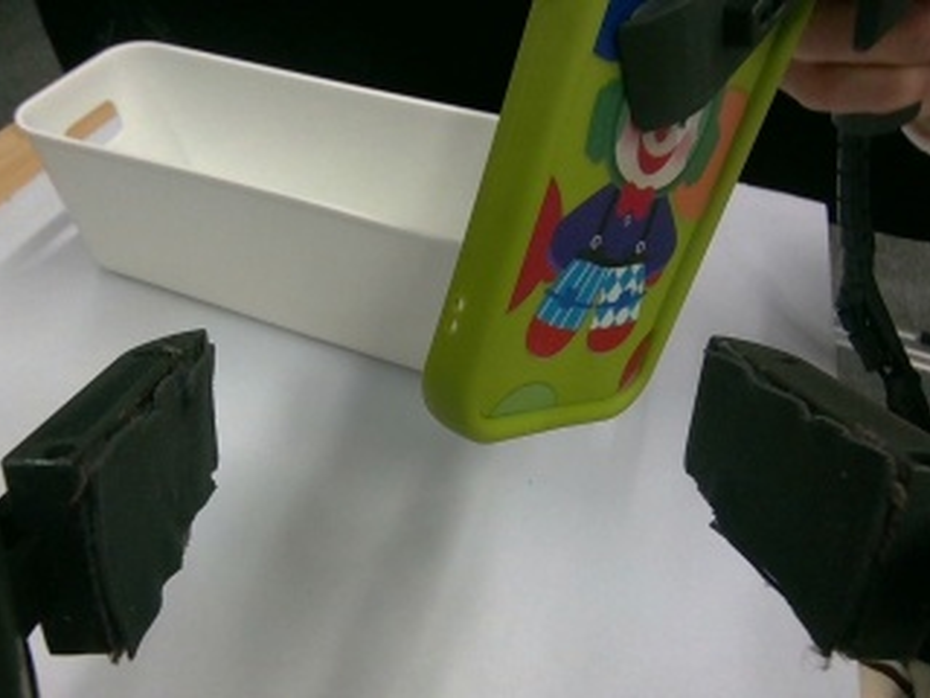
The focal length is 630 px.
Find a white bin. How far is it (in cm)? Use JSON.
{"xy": [338, 181], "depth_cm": 35.2}
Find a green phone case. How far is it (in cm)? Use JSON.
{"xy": [603, 196], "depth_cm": 12.8}
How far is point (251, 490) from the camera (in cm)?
27.7
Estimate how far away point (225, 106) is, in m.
0.350
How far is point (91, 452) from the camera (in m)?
0.067
